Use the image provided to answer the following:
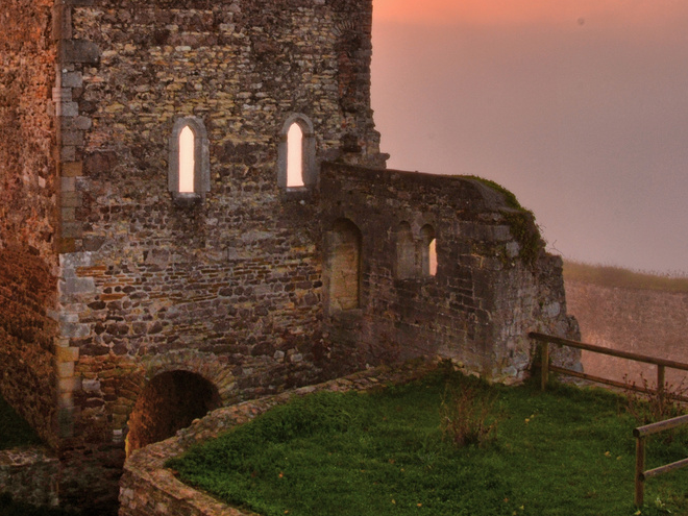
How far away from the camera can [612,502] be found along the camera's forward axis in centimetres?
1072

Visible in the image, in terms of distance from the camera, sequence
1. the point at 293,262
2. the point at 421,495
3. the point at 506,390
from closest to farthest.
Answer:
the point at 421,495 → the point at 506,390 → the point at 293,262

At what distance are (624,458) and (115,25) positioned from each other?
9.46m

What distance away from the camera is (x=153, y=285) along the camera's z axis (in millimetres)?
16749

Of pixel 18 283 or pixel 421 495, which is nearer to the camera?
pixel 421 495

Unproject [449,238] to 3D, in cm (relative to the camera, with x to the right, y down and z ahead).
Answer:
(153, -29, 1544)

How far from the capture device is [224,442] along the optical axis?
43.0 ft

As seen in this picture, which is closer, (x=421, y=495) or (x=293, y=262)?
(x=421, y=495)

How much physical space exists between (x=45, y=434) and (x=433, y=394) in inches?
238

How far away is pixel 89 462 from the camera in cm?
1664

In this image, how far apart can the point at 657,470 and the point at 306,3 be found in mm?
10210

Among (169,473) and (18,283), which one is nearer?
(169,473)

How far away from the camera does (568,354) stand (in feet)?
52.8

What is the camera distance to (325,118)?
1794 centimetres

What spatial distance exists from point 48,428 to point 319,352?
4.26 m

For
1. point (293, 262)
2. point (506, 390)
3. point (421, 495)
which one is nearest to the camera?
point (421, 495)

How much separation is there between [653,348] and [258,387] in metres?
16.4

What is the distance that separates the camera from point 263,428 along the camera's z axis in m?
13.5

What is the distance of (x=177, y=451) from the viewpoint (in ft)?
43.1

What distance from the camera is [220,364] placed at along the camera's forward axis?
17.4m

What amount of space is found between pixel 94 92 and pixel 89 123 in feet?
1.52

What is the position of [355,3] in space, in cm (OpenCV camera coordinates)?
(20, -430, 1797)

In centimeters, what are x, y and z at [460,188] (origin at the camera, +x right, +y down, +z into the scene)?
(166, -99, 1517)
